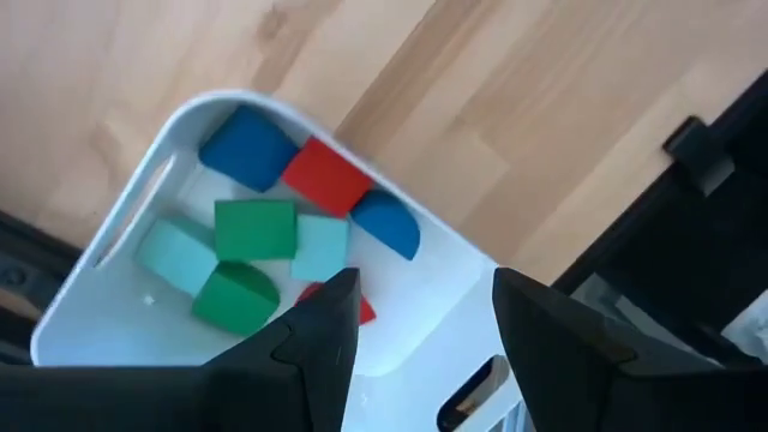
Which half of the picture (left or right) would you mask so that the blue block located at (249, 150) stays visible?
Right
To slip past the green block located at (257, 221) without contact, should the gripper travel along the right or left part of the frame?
Right
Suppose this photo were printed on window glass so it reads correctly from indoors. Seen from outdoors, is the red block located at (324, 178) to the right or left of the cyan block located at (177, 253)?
Left
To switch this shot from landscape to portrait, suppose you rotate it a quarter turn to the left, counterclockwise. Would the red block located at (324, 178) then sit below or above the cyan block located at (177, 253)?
Above
